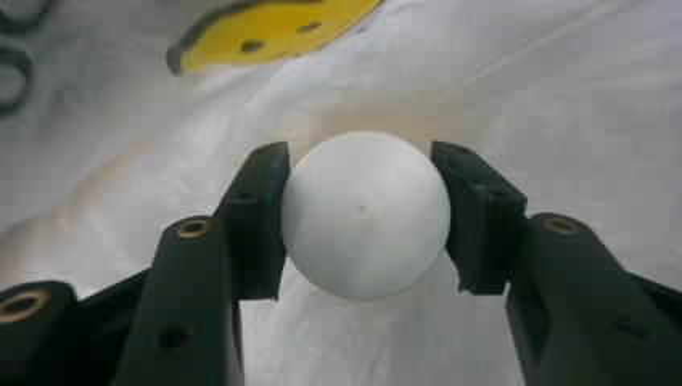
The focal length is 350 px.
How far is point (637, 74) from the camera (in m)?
0.182
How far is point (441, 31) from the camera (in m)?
0.261
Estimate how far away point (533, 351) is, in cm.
7.0
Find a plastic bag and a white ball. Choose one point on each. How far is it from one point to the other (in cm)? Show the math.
Plastic bag: pixel (565, 105), depth ≈ 18.7 cm
White ball: pixel (365, 217), depth ≈ 9.1 cm
Gap across the image ≈ 12.7 cm
Depth gap = 18.7 − 9.1 = 9.6 cm
Distance = √(gap across the image² + depth gap²) = √(12.7² + 9.6²) = 15.9 cm
